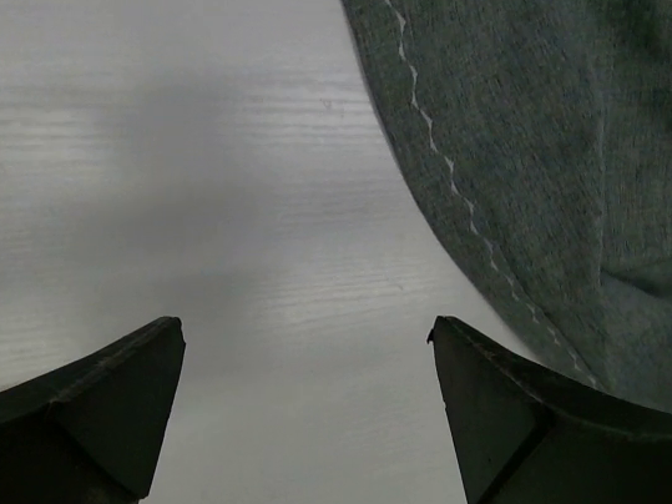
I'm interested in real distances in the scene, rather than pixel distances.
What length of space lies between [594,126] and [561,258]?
0.073 metres

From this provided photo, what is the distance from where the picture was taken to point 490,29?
0.766 feet

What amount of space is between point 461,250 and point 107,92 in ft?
0.592

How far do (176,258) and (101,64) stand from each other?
0.080m

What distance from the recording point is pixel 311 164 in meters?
0.221

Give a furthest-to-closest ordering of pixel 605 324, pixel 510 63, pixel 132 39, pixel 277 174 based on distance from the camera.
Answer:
pixel 605 324, pixel 510 63, pixel 277 174, pixel 132 39

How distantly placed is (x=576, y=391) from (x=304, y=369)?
0.170 metres

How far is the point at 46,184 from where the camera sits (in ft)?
0.608

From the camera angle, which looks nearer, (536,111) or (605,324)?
(536,111)

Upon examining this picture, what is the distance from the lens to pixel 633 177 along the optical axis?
0.288 meters

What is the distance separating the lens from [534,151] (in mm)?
256

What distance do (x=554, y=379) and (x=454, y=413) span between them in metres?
0.040

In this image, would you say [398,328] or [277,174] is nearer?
[277,174]

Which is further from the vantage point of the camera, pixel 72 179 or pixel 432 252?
pixel 432 252

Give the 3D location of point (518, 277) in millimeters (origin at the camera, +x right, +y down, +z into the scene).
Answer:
(102, 14, 274)

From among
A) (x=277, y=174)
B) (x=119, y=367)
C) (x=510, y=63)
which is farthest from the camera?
(x=510, y=63)

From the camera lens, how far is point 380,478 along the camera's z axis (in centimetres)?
27.5

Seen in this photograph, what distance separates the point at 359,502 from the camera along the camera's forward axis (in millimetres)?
274

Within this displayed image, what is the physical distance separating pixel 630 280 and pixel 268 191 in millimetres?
240

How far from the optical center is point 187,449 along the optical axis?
229 millimetres

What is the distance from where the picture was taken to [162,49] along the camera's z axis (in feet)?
0.622

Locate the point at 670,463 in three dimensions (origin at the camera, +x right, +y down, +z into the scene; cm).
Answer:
(3.4, 2.1, 4.9)

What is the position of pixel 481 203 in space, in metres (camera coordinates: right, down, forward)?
(0.075, -0.025, 0.255)
